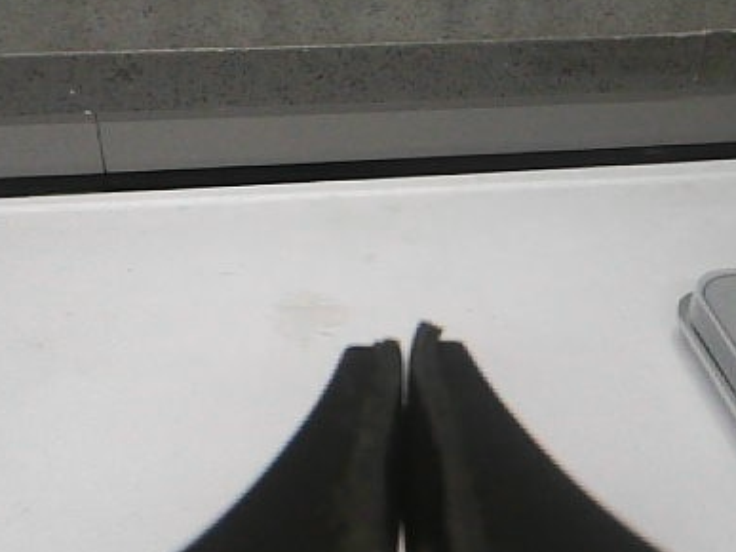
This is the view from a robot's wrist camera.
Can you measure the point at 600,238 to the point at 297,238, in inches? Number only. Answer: 7.1
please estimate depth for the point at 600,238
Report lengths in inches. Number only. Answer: 21.7
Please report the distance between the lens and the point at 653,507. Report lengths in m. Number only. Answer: 0.401
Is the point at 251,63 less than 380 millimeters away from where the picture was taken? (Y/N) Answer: N.
